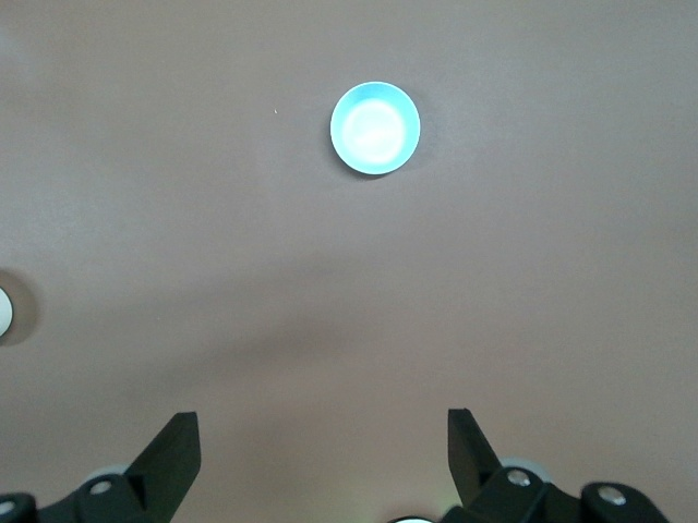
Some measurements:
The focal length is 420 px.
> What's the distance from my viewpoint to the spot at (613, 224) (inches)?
24.5 inches or so.
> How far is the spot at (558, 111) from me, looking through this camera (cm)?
59.7 centimetres, roughly.
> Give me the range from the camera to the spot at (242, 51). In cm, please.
Somewhere near 58.2 centimetres.
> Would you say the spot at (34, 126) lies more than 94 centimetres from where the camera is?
nope
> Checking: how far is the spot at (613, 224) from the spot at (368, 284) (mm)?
376 millimetres
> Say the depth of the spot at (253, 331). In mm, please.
That's 646 millimetres.
